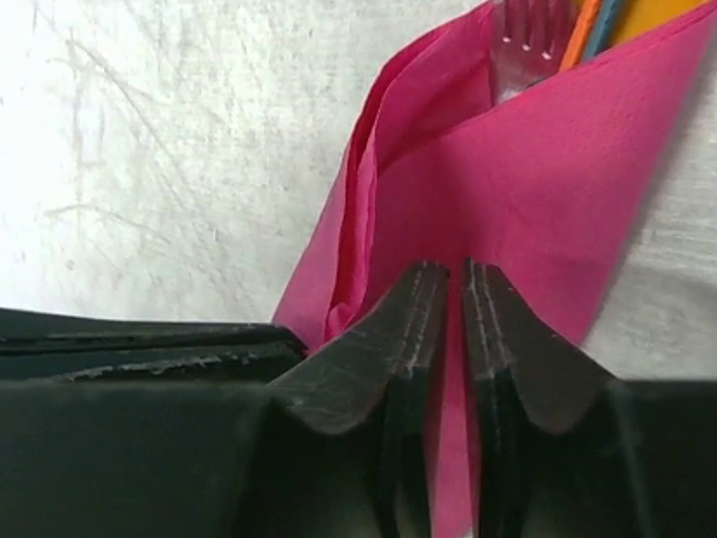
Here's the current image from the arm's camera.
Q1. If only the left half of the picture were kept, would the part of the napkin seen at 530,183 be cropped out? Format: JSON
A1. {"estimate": "yes"}

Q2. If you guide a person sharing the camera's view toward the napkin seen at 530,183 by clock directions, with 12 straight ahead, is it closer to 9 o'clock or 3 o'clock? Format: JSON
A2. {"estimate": "3 o'clock"}

